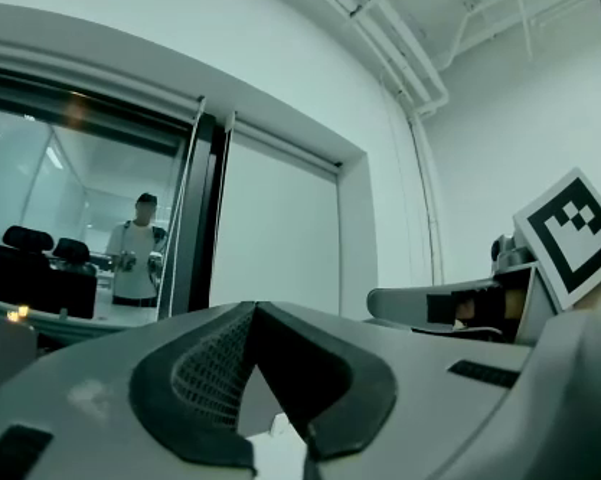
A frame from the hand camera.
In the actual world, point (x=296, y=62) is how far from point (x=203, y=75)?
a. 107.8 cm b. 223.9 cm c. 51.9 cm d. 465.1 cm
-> c.
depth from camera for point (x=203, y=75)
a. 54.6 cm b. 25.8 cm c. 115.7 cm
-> a.
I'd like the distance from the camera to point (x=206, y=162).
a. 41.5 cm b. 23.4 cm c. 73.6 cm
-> c.
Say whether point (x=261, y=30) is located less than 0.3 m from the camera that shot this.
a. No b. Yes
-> a.
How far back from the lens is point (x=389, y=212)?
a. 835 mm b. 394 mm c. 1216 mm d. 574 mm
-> c.
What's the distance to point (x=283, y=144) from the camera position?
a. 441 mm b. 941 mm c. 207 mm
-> b.
